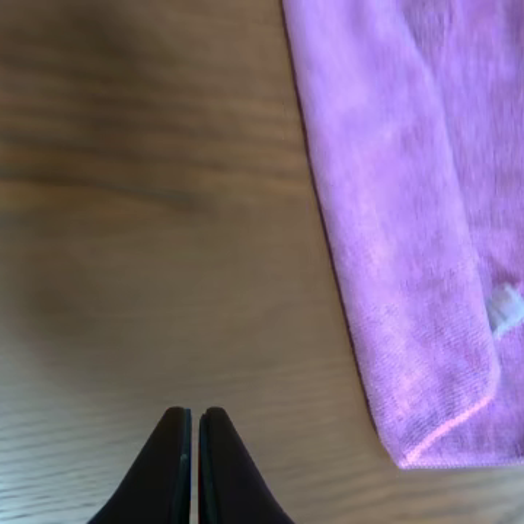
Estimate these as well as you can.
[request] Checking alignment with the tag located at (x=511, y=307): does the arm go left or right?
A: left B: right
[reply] B
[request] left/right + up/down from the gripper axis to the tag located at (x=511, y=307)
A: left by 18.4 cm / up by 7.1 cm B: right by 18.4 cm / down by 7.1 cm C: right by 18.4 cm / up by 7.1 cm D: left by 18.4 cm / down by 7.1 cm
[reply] B
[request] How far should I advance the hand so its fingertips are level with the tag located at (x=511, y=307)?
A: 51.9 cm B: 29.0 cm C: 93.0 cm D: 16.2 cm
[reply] D
